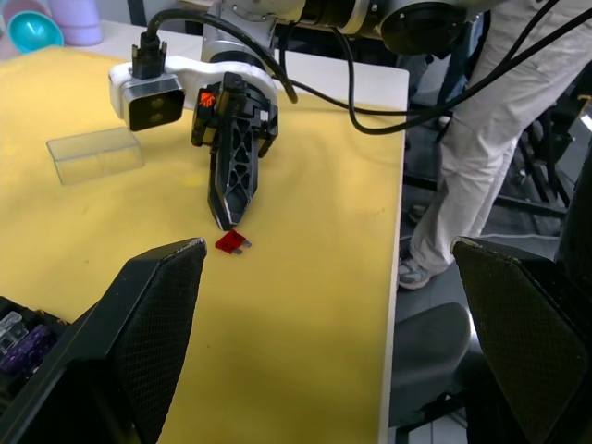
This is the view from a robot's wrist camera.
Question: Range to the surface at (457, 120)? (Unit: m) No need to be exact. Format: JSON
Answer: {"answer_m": 0.96}

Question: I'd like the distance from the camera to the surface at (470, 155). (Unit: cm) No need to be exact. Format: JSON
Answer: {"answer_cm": 96}

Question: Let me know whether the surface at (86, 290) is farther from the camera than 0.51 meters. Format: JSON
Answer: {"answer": false}

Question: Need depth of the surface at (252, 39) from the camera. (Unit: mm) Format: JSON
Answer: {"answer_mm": 258}

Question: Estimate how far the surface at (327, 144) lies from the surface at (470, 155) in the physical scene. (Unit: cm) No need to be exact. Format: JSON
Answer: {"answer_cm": 75}

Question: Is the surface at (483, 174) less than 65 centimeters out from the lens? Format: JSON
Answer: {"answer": false}

